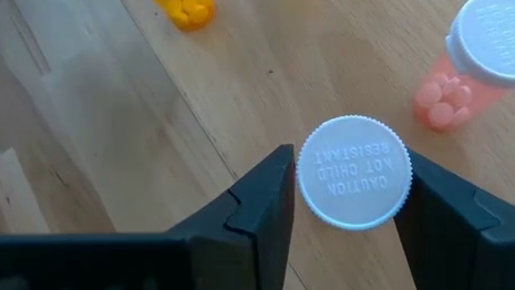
Is the white cap located at x=354, y=168 small enough across to fit a 6 centimetres opening? (Y/N) -> Y.
So how far away from us is the white cap located at x=354, y=168 in this picture? Give it in cm. -> The white cap located at x=354, y=168 sits about 8 centimetres away.
So how far is the white cap located at x=354, y=168 from the white-capped light pink medicine bottle located at x=502, y=41? Give it in cm. -> That's roughly 5 centimetres.
